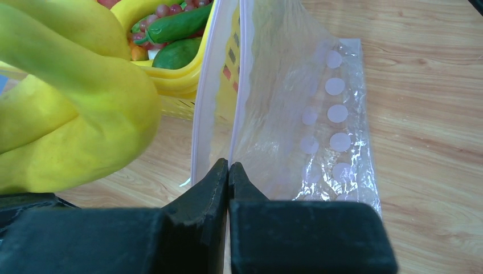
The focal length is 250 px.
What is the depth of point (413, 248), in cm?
28.8
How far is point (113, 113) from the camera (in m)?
0.099
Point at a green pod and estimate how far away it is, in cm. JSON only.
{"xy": [173, 28], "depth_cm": 28.5}
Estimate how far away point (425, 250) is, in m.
0.285
